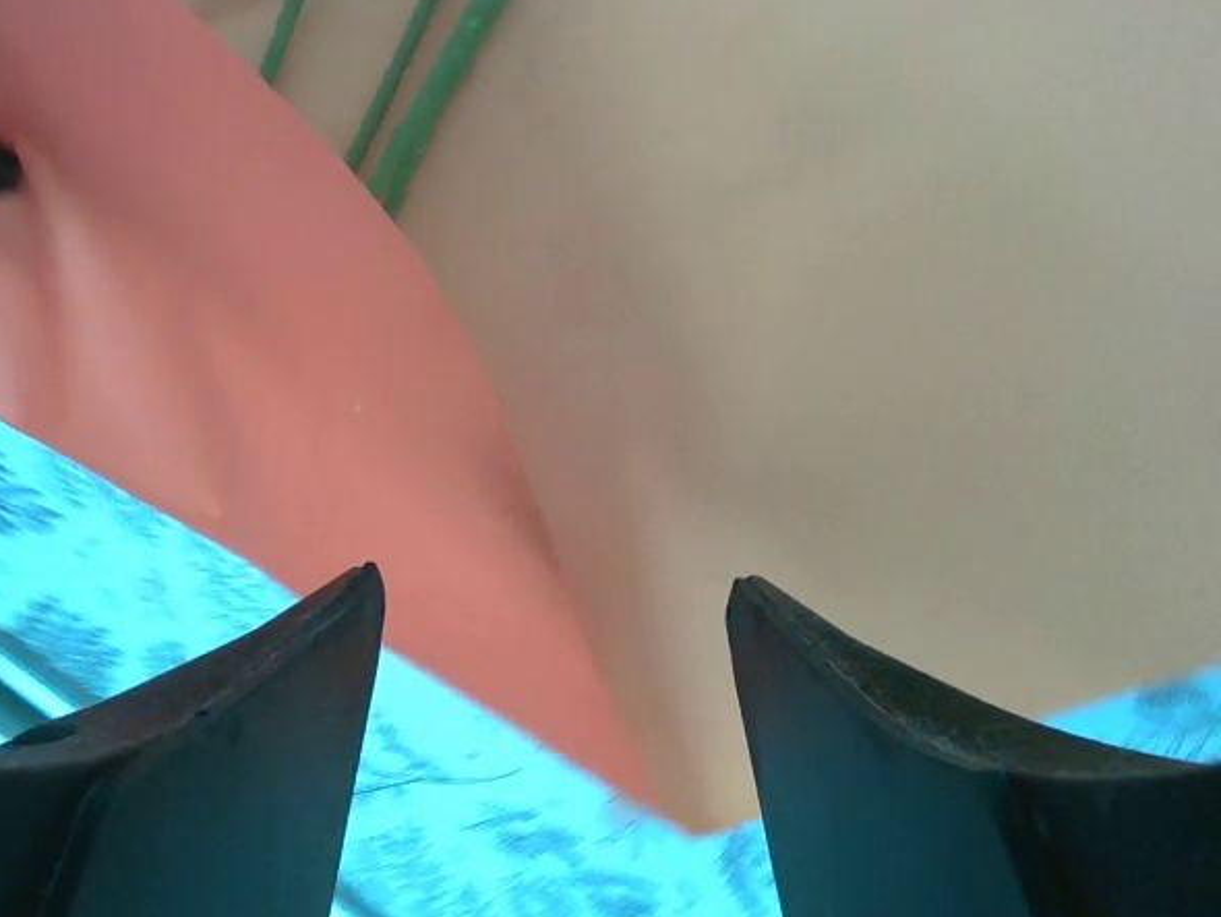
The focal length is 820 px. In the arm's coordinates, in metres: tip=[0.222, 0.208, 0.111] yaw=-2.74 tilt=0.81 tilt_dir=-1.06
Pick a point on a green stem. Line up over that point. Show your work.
Green stem: pixel (408, 34)
Going straight down, the gripper lands at: (597, 525)
Offset right in the picture ≈ -0.056 m
Offset up in the picture ≈ 0.147 m
Picture right, in the arm's axes = (cos(yaw), sin(yaw)) = (cos(-2.74), sin(-2.74)) = (-0.920, -0.391)
Picture up, in the arm's axes = (-sin(yaw), cos(yaw)) = (0.391, -0.920)
Move = offset right × picture right + offset up × picture up = -0.056 × (-0.920, -0.391) + 0.147 × (0.391, -0.920) = (0.109, -0.113) m
Goal = tip + move = (0.222, 0.208) + (0.109, -0.113) = (0.331, 0.095) m
Distance to move = √(0.109² + (-0.113)²) = 0.157 m
Already lined up (within 0.02 m)? 0.157 ≥ 0.02, so no
